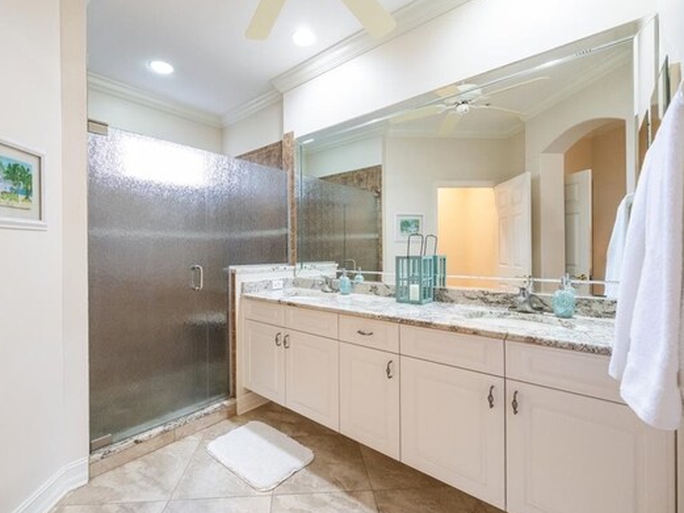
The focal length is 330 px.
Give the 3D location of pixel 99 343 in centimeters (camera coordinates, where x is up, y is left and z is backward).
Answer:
(-49, 139, -180)

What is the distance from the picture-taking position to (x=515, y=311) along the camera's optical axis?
179 centimetres

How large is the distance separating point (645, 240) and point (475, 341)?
0.70 meters

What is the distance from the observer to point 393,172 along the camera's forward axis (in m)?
2.27

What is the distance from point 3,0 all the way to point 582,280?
9.12 ft

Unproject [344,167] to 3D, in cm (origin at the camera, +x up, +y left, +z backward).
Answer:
(69, -1, -255)

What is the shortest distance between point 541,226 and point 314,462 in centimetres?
178

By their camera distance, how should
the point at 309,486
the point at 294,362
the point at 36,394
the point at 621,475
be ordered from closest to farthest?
the point at 621,475, the point at 36,394, the point at 309,486, the point at 294,362

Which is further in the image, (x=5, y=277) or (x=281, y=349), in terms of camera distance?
(x=281, y=349)

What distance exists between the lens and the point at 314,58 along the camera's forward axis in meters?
2.57

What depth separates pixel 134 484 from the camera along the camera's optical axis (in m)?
1.64

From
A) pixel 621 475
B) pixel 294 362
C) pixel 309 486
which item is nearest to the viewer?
pixel 621 475

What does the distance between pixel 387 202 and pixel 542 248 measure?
3.10 feet

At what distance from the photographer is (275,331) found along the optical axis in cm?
219

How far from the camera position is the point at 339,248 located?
2623 millimetres

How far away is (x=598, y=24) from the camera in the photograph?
157 centimetres

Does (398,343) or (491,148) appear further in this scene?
(491,148)

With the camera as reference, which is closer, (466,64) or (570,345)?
(570,345)

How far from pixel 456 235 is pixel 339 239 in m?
0.91

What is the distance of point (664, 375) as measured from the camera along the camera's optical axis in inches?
26.6

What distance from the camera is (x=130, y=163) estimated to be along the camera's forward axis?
1914 millimetres

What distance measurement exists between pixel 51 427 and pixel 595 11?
3.18 metres

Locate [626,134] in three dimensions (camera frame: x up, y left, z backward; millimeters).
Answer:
(546, -1262, -1558)
